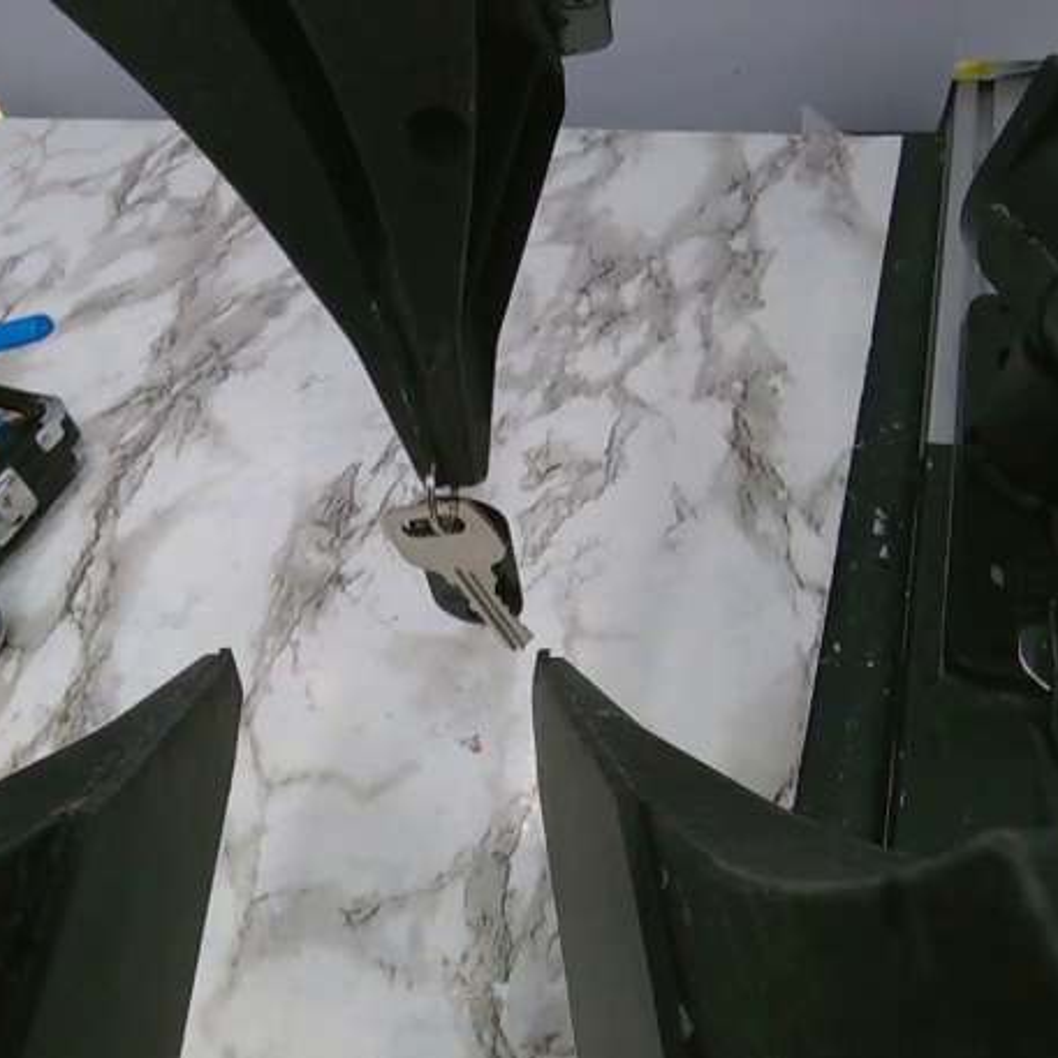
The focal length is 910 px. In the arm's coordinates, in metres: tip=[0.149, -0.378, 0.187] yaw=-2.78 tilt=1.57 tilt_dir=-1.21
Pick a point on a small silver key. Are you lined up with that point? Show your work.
Small silver key: pixel (450, 542)
Going straight down, the gripper lands at: (501, 977)
Gap right in the picture ≈ 0.008 m (measured parallel to the ground, though from here the point appears left of the landing spot)
Gap up in the picture ≈ 0.045 m
Picture right, in the arm's axes = (cos(yaw), sin(yaw)) = (cos(-2.78), sin(-2.78)) = (-0.935, -0.354)
Picture up, in the arm's axes = (-sin(yaw), cos(yaw)) = (0.354, -0.935)
Move = gap right * picture right + gap up * picture up = 0.008 * (-0.935, -0.354) + 0.045 * (0.354, -0.935) = (0.008, -0.045) m
Goal = tip + move = (0.149, -0.378) + (0.008, -0.045) = (0.157, -0.423) m
Length of the move = sqrt(0.008^2 + (-0.045)^2) = 0.046 m
Lined up (within 0.02 m)? 0.046 >= 0.02, so no
